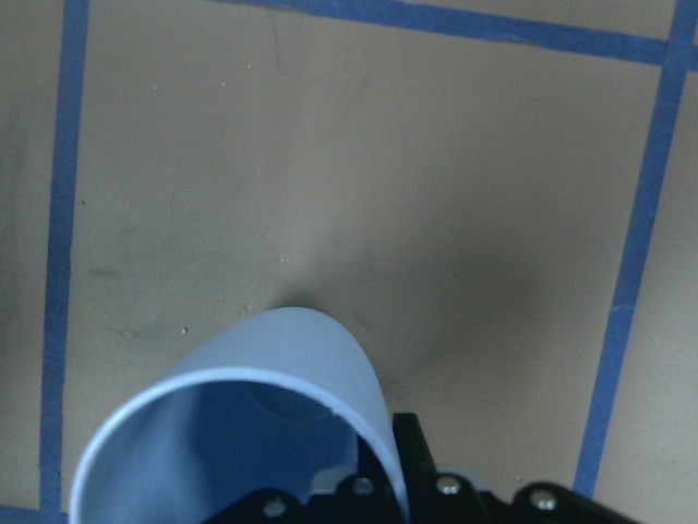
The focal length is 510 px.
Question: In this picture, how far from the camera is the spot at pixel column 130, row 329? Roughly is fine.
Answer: around 9 in

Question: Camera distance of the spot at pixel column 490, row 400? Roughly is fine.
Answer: around 9 in

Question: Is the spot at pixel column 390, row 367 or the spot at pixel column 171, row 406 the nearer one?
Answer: the spot at pixel column 171, row 406

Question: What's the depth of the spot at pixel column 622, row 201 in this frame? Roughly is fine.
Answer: around 8 in

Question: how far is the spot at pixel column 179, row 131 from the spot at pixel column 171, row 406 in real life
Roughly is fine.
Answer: around 4 in

